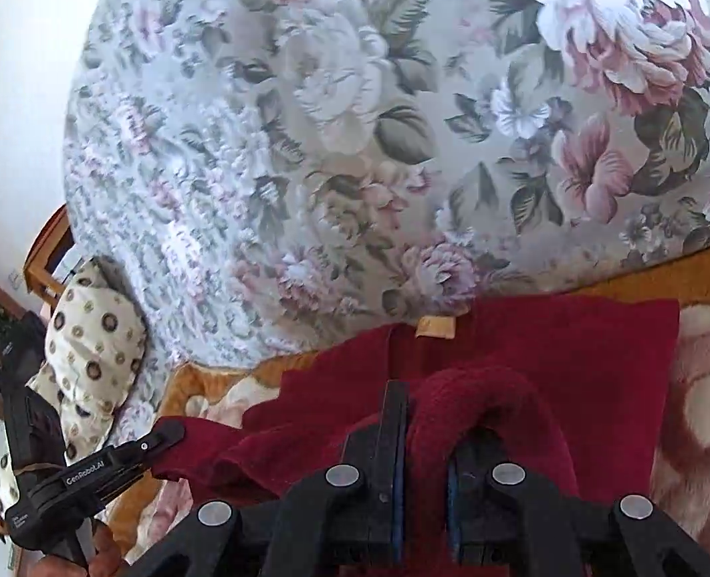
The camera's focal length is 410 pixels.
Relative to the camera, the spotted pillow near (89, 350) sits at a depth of 0.652 metres.
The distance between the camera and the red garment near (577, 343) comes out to 0.215 metres.
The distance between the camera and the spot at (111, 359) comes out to 0.683 metres.
